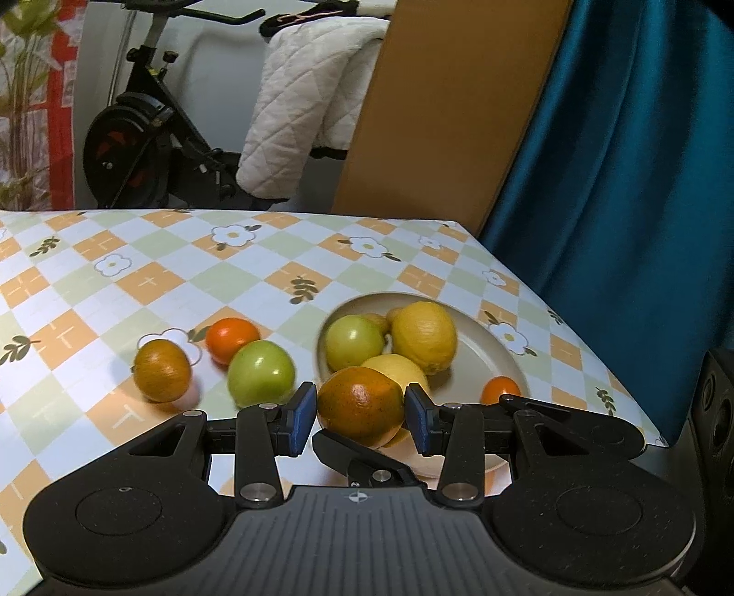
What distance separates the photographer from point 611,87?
38.5 centimetres

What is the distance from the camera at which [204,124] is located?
1.119 metres

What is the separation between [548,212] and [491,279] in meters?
0.234

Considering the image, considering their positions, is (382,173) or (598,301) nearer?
(598,301)

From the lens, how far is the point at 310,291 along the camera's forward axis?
1.161ft

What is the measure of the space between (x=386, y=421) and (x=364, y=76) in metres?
0.800

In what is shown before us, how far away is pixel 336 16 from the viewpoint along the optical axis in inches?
24.20

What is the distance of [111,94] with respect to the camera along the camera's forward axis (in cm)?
93.7

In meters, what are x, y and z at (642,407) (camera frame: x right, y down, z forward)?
(0.449, 0.154, 0.389)

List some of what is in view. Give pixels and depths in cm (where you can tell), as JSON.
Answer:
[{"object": "teal curtain", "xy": [620, 161], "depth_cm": 41.1}, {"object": "darker greenish orange", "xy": [161, 370], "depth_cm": 19.0}, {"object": "small tangerine", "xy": [499, 390]}, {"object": "round cream plate", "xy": [485, 357], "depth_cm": 32.4}, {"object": "tabletop", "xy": [137, 275], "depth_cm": 29.6}, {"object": "small bright orange fruit", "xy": [231, 339], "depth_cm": 23.4}]

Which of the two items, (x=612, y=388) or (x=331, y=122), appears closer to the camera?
(x=612, y=388)

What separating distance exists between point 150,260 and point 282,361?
219 millimetres

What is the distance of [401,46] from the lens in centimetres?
47.6

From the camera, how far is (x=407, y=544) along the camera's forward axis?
0.048 metres

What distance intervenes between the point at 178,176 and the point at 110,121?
368mm

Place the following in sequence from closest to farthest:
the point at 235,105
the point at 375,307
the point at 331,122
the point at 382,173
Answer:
the point at 375,307, the point at 382,173, the point at 331,122, the point at 235,105

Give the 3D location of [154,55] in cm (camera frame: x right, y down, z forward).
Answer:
(-68.3, -84.9, 74.5)

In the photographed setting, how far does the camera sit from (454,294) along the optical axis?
42.7 centimetres
